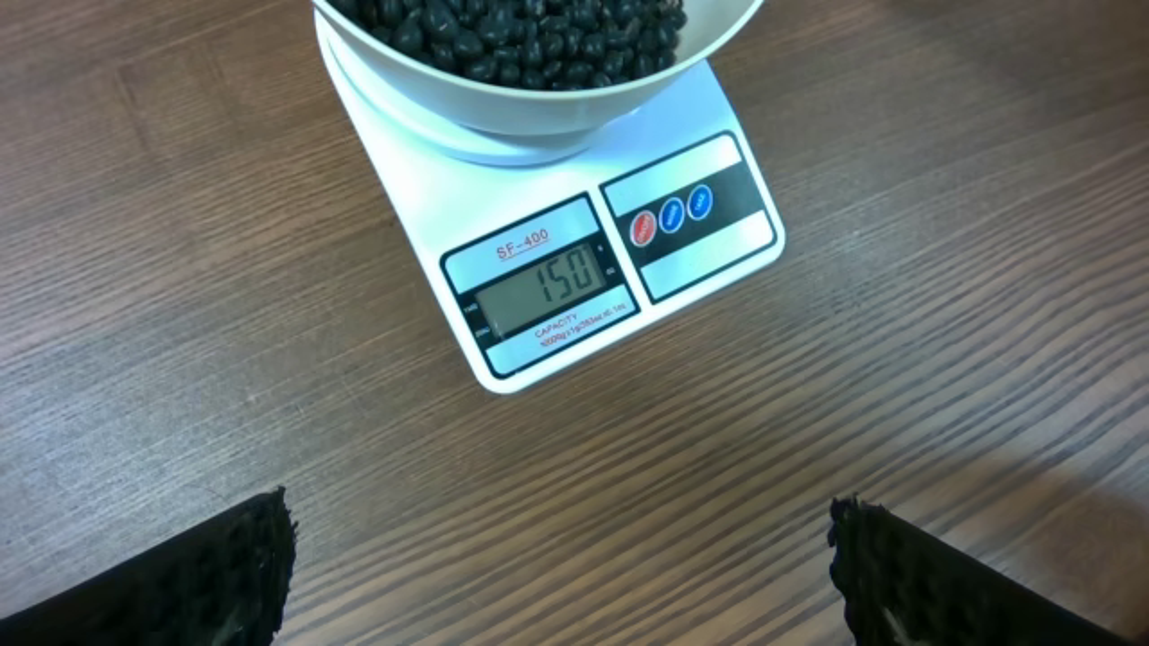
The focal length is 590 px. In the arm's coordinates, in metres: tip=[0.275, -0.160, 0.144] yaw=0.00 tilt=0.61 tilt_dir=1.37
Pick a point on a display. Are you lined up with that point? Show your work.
Display: at (557, 280)
Spot straight below the gripper: (521, 452)
Error right in the picture ≈ 0.012 m
Error up in the picture ≈ 0.071 m
Picture right, in the arm's axes = (cos(yaw), sin(yaw)) = (cos(0.00), sin(0.00)) = (1.000, 0.000)
Picture up, in the arm's axes = (-sin(yaw), cos(yaw)) = (0.000, 1.000)
Move = error right * picture right + error up * picture up = 0.012 * (1.000, 0.000) + 0.071 * (0.000, 1.000) = (0.012, 0.071) m
Goal = tip + move = (0.275, -0.160) + (0.012, 0.071) = (0.287, -0.089) m
Distance to move = sqrt(0.012^2 + 0.071^2) = 0.072 m
Lined up (within 0.02 m)? 0.072 >= 0.02, so no
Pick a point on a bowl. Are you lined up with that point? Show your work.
Bowl: at (505, 110)
Spot straight below the gripper: (521, 452)
Error right in the picture ≈ -0.012 m
Error up in the picture ≈ 0.105 m
Picture right, in the arm's axes = (cos(yaw), sin(yaw)) = (cos(0.00), sin(0.00)) = (1.000, 0.000)
Picture up, in the arm's axes = (-sin(yaw), cos(yaw)) = (0.000, 1.000)
Move = error right * picture right + error up * picture up = -0.012 * (1.000, 0.000) + 0.105 * (0.000, 1.000) = (-0.012, 0.105) m
Goal = tip + move = (0.275, -0.160) + (-0.012, 0.105) = (0.263, -0.055) m
Distance to move = sqrt((-0.012)^2 + 0.105^2) = 0.106 m
Lined up (within 0.02 m)? 0.106 >= 0.02, so no
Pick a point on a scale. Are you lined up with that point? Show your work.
Scale: at (584, 230)
Spot straight below the gripper: (521, 452)
Error right in the picture ≈ 0.023 m
Error up in the picture ≈ 0.092 m
Picture right, in the arm's axes = (cos(yaw), sin(yaw)) = (cos(0.00), sin(0.00)) = (1.000, 0.000)
Picture up, in the arm's axes = (-sin(yaw), cos(yaw)) = (0.000, 1.000)
Move = error right * picture right + error up * picture up = 0.023 * (1.000, 0.000) + 0.092 * (0.000, 1.000) = (0.023, 0.092) m
Goal = tip + move = (0.275, -0.160) + (0.023, 0.092) = (0.298, -0.068) m
Distance to move = sqrt(0.023^2 + 0.092^2) = 0.095 m
Lined up (within 0.02 m)? 0.095 >= 0.02, so no
